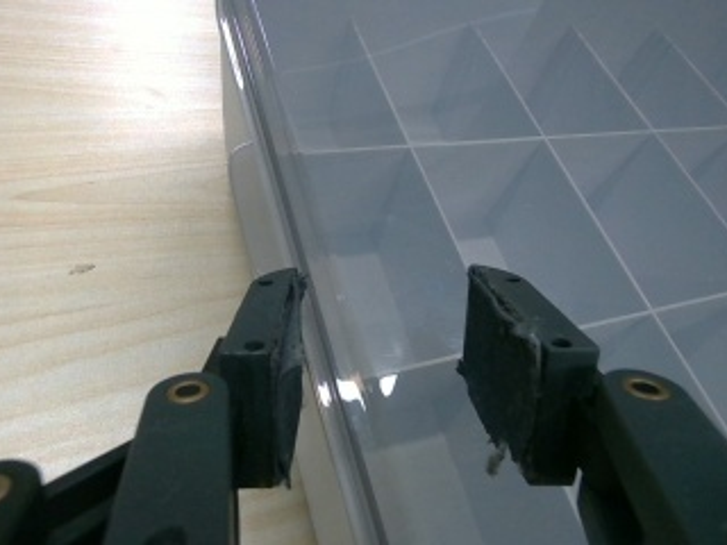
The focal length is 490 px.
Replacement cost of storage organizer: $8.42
Estimate the camera's range to the box @ (546, 171). I need it in inches. Digits only.
7.7
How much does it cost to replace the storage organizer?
Replacing the storage organizer costs $8.42.
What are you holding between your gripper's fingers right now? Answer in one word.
Nothing
How far off is point (17, 244) from the box @ (546, 171) in inches? Digits only.
8.1
Please tell me the depth of point (530, 164) as seen from the camera. I need it in inches. Digits only.
7.7
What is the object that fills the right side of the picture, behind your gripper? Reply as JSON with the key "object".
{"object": "clear plastic box with compartments"}
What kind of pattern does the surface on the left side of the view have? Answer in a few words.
Light wood grain
Straight-line distance, point (698, 230) to point (530, 164) in inches? Digits only.
3.0
